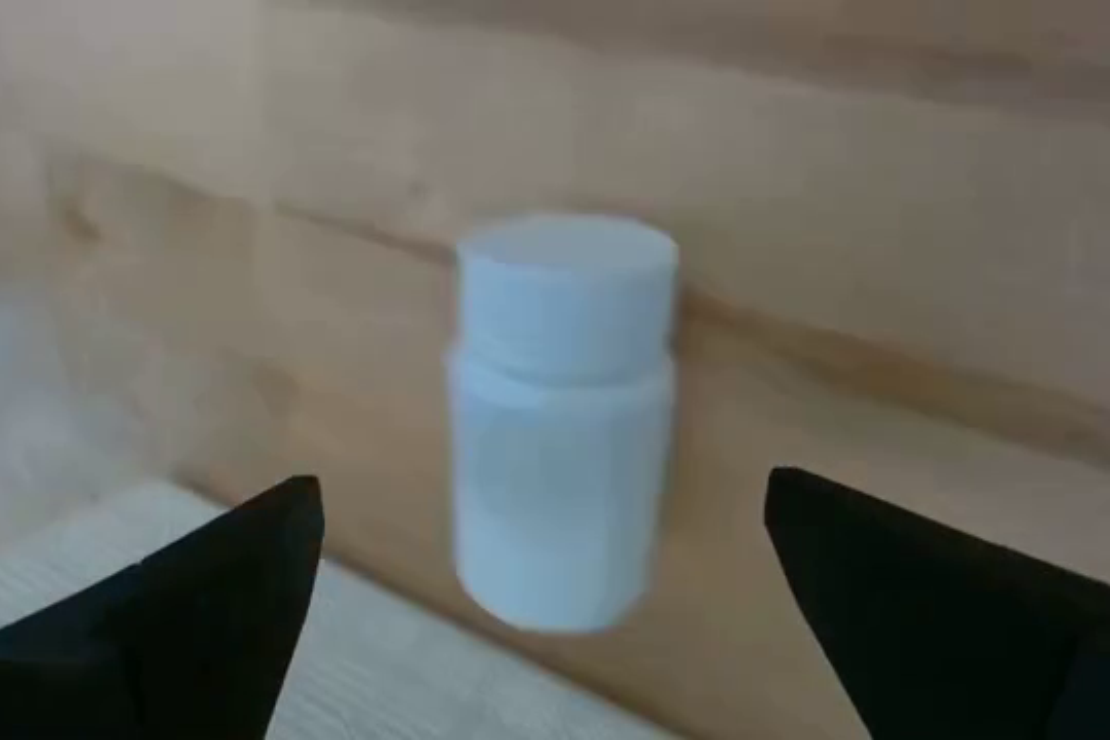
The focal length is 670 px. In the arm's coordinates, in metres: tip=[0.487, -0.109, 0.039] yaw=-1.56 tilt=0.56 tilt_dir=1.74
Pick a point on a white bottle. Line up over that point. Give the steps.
White bottle: at (562, 420)
Where the gripper would land: (539, 493)
Offset right in the picture ≈ 0.005 m
Offset up in the picture ≈ 0.017 m
Picture right, in the arm's axes = (cos(yaw), sin(yaw)) = (cos(-1.56), sin(-1.56)) = (0.011, -1.000)
Picture up, in the arm's axes = (-sin(yaw), cos(yaw)) = (1.000, 0.011)
Move = offset right × picture right + offset up × picture up = 0.005 × (0.011, -1.000) + 0.017 × (1.000, 0.011) = (0.017, -0.005) m
Target = tip + move = (0.487, -0.109) + (0.017, -0.005) = (0.504, -0.114) m
Length of the move = √(0.017² + (-0.005)²) = 0.018 m
Lined up to begin with (within 0.02 m)? 0.018 < 0.02, so yes
